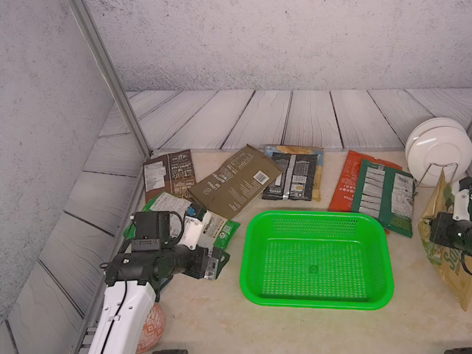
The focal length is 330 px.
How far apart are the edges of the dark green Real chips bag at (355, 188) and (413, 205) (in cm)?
18.8
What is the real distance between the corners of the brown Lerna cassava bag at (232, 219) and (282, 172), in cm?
22.4
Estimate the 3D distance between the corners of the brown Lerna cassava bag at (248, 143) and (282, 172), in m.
0.186
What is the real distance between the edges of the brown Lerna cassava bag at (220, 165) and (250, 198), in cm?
16.5
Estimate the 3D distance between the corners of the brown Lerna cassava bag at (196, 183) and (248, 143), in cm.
23.0
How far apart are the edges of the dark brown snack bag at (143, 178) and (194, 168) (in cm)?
17.2
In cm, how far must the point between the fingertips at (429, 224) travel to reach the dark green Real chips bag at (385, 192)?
32.8
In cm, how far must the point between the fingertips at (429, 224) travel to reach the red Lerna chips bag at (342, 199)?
34.9
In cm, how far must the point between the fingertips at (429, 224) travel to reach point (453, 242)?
12.7
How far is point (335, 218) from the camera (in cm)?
93.6
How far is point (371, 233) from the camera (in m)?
0.917
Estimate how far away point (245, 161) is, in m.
1.137
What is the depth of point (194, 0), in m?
0.874
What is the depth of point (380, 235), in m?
0.900
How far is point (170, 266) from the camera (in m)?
0.631
